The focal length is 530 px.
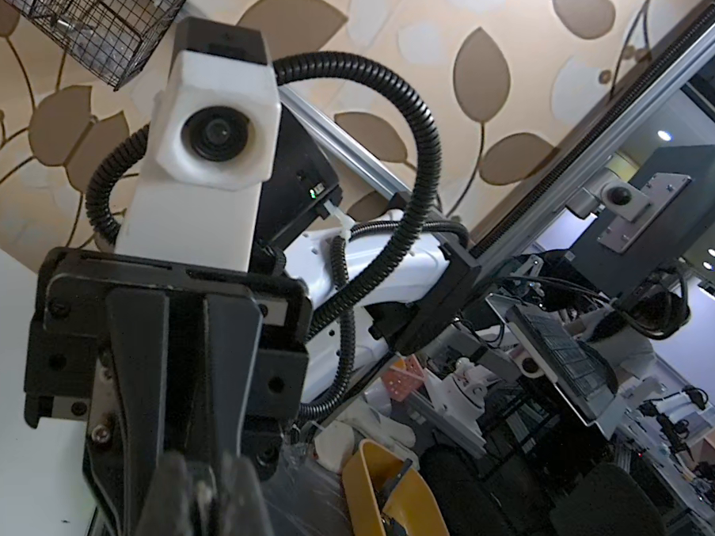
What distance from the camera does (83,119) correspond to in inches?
26.33

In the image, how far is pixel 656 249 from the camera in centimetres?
72.0

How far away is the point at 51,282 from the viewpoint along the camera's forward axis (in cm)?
15.6

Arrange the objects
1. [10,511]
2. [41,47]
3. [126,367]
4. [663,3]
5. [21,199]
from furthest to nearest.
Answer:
[663,3] → [21,199] → [41,47] → [10,511] → [126,367]

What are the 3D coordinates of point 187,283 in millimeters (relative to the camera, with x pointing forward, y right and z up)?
(172, -57, -5)

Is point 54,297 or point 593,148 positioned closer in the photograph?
point 54,297

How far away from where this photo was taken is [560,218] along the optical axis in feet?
2.913

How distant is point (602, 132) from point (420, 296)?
0.406 m

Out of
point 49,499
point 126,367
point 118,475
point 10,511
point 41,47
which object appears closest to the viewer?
point 126,367

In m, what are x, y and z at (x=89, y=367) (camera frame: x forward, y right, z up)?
(0.181, -0.097, -0.035)

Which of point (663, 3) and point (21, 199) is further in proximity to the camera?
point (663, 3)

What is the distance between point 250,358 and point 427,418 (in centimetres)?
131.8

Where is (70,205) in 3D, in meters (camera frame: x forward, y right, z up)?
(0.718, -0.429, 0.083)

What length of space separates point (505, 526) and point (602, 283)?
857mm

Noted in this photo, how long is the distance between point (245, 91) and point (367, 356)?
424 millimetres

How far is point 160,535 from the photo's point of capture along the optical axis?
0.074 m

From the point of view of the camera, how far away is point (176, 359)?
0.160 m

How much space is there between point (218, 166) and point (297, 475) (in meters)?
0.772

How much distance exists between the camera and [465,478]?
58.10 inches

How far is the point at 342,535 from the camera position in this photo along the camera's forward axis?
2.798 ft

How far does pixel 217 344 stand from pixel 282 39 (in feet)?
1.964

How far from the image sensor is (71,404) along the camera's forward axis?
0.610ft
